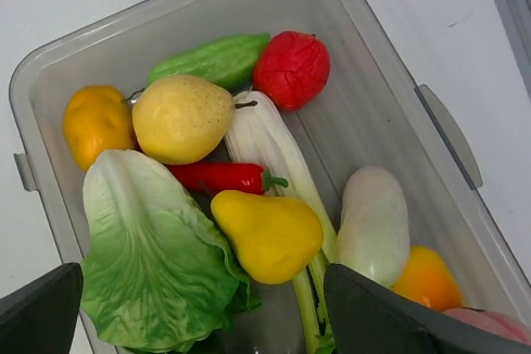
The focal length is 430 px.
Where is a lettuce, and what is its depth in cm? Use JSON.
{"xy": [166, 282], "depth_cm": 30.5}
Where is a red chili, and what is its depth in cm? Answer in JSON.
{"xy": [213, 177], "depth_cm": 36.2}
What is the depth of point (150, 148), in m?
0.357
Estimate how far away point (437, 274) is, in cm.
33.5
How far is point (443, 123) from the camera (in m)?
0.317
